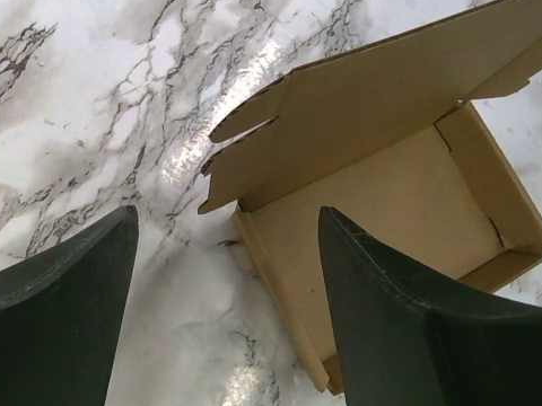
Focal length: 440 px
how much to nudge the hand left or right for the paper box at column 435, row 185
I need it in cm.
right: 10.9 cm

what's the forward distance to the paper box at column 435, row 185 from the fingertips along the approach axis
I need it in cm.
~6.2 cm

